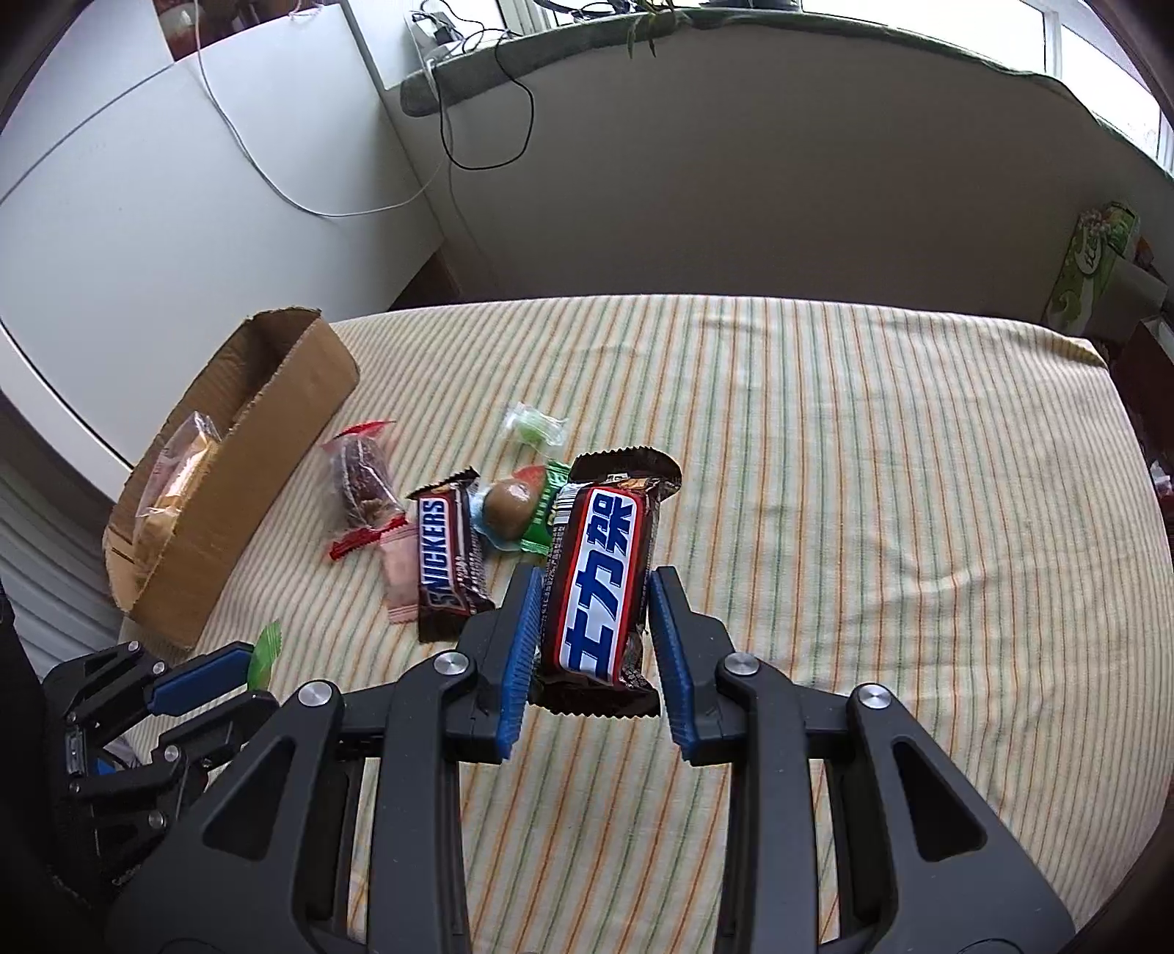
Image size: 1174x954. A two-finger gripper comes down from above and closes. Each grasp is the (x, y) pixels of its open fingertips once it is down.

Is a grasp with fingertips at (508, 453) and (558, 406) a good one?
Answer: Yes

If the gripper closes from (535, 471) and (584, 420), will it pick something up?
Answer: No

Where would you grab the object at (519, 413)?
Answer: [[513, 456], [557, 405]]

